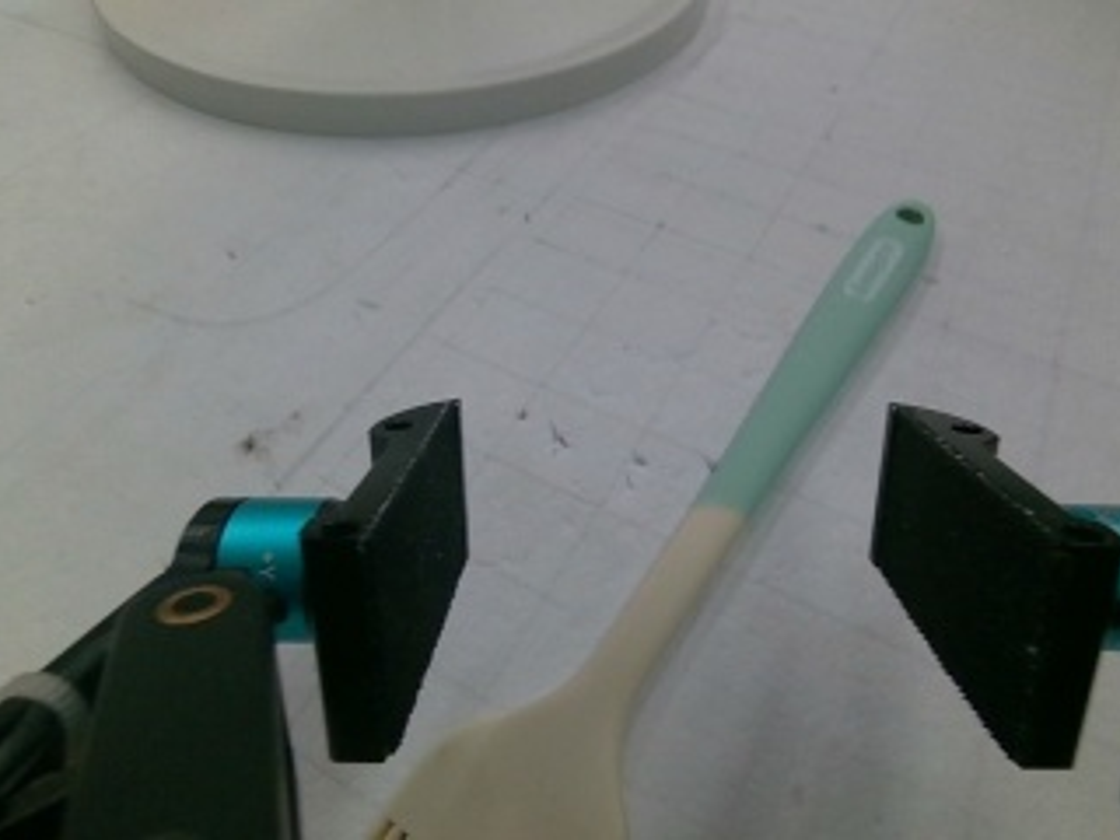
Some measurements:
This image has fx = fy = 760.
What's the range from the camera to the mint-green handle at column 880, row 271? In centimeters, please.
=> The z-distance from the camera to the mint-green handle at column 880, row 271 is 18.0 cm.
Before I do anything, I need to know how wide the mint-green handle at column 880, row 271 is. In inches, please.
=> From the image, the width of the mint-green handle at column 880, row 271 is estimated at 0.5 in.
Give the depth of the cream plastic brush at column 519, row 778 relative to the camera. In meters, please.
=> Seen from the camera, the cream plastic brush at column 519, row 778 lies at a depth of 0.107 m.
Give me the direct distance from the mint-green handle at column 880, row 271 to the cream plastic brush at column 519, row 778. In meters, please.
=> The distance from the mint-green handle at column 880, row 271 to the cream plastic brush at column 519, row 778 is 0.137 m.
